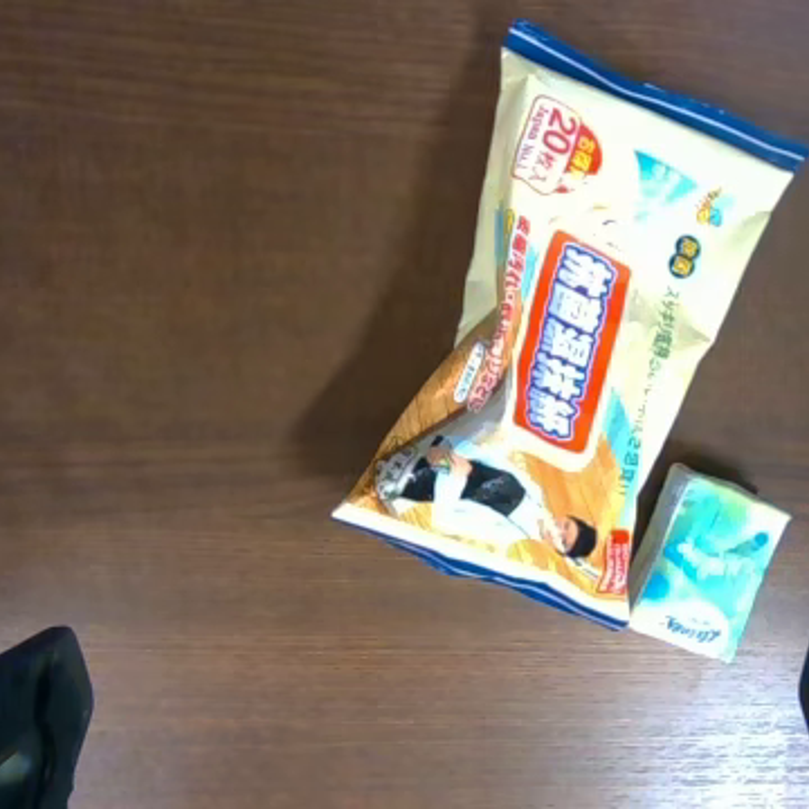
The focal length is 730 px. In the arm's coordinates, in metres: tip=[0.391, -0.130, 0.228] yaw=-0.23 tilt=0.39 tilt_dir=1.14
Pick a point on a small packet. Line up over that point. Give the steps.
Small packet: pixel (711, 538)
Spot straight below the gripper: (409, 456)
Error right in the picture ≈ 0.131 m
Error up in the picture ≈ -0.039 m
Picture right, in the arm's axes = (cos(yaw), sin(yaw)) = (cos(-0.23), sin(-0.23)) = (0.974, -0.228)
Picture up, in the arm's axes = (-sin(yaw), cos(yaw)) = (0.228, 0.974)
Move = error right * picture right + error up * picture up = 0.131 * (0.974, -0.228) + (-0.039) * (0.228, 0.974) = (0.119, -0.068) m
New position = tip + move = (0.391, -0.130) + (0.119, -0.068) = (0.510, -0.198) m
Distance to move = sqrt(0.119^2 + (-0.068)^2) = 0.137 m
Already lined up (within 0.02 m)? 0.137 >= 0.02, so no
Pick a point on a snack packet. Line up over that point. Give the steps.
Snack packet: pixel (637, 180)
Spot straight below the gripper: (409, 456)
Error right in the picture ≈ 0.094 m
Error up in the picture ≈ 0.111 m
Picture right, in the arm's axes = (cos(yaw), sin(yaw)) = (cos(-0.23), sin(-0.23)) = (0.974, -0.228)
Picture up, in the arm's axes = (-sin(yaw), cos(yaw)) = (0.228, 0.974)
Move = error right * picture right + error up * picture up = 0.094 * (0.974, -0.228) + 0.111 * (0.228, 0.974) = (0.117, 0.087) m
New position = tip + move = (0.391, -0.130) + (0.117, 0.087) = (0.508, -0.043) m
Distance to move = sqrt(0.117^2 + 0.087^2) = 0.146 m
Already lined up (within 0.02 m)? 0.146 >= 0.02, so no
